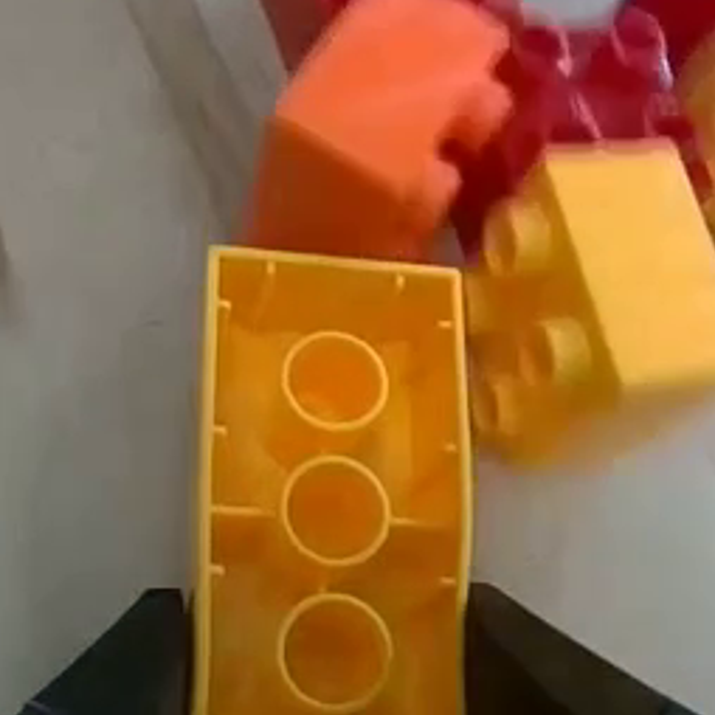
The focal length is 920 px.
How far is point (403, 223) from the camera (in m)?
0.114
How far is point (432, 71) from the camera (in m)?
0.114
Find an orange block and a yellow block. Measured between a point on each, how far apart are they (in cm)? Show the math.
Orange block: at (395, 94), depth ~ 11.2 cm
Yellow block: at (330, 443), depth ~ 10.5 cm
Difference in the image plane ~ 4.4 cm
Depth difference = 11.2 - 10.5 = 0.7 cm
Distance = sqrt(difference in the image plane**2 + depth difference**2) = sqrt(4.4**2 + 0.7**2) = 4.5 cm
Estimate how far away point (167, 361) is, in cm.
13.2
